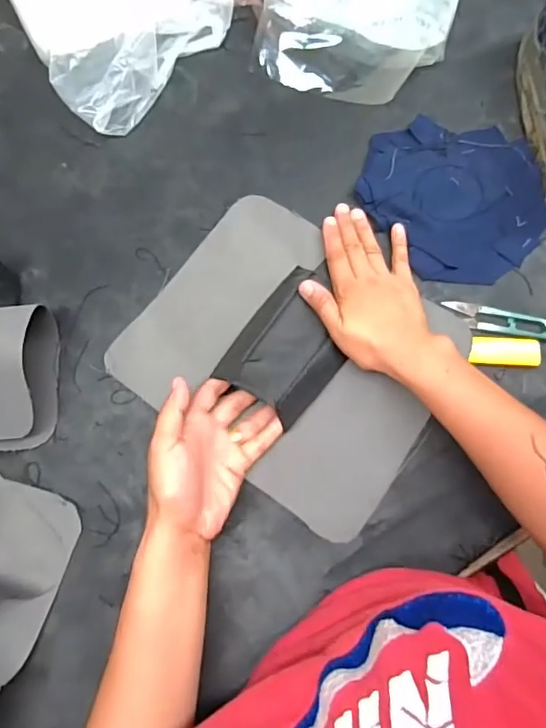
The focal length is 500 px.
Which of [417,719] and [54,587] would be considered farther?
[54,587]

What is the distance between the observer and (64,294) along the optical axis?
1.566ft

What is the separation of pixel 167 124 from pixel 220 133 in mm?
56

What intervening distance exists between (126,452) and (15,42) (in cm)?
45.3

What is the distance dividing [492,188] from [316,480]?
0.322m

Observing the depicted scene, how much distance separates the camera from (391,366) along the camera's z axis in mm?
404

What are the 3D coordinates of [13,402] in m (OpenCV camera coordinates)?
(-0.201, 0.027, 0.417)

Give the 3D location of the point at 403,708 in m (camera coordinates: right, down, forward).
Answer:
(0.054, 0.137, 0.218)

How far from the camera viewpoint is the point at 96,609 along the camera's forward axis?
16.78 inches

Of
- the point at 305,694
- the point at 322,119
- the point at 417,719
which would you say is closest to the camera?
the point at 417,719

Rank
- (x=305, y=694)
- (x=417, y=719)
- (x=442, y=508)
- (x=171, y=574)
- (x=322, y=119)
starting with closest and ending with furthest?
(x=417, y=719)
(x=305, y=694)
(x=171, y=574)
(x=442, y=508)
(x=322, y=119)

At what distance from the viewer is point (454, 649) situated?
228mm

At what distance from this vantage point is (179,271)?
47.0cm

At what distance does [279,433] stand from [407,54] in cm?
41.5

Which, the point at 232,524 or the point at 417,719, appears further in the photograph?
the point at 232,524

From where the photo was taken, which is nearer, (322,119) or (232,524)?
(232,524)

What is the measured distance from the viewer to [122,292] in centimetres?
47.5

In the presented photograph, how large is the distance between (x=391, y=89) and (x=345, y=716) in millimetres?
509

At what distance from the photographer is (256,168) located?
49.2 cm

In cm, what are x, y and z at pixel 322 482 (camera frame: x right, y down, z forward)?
(4.4, 9.8, 43.9)

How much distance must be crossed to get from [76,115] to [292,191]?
231 mm

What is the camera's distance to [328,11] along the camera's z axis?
1.637 ft

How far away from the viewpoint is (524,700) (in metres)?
0.200
